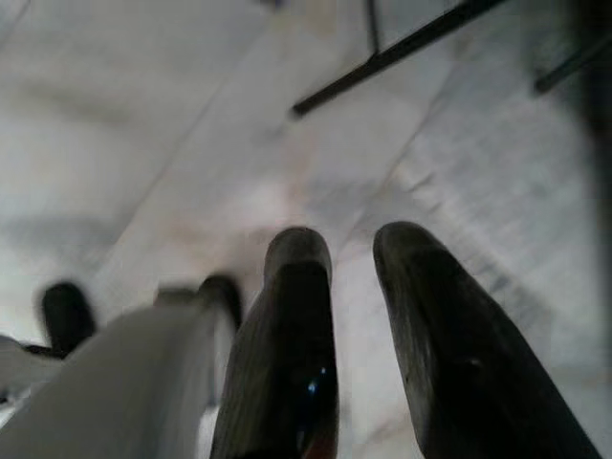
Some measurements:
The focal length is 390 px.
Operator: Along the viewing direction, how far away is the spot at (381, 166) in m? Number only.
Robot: 0.660
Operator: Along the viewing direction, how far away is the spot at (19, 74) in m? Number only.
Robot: 0.608
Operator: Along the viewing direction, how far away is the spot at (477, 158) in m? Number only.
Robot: 0.683
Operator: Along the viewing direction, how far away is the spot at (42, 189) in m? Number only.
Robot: 0.614
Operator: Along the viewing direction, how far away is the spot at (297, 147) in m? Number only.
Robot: 0.645
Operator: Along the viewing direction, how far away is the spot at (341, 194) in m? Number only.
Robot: 0.658
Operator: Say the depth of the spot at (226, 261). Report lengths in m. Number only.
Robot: 0.641
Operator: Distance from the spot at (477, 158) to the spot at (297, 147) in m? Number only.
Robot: 0.321
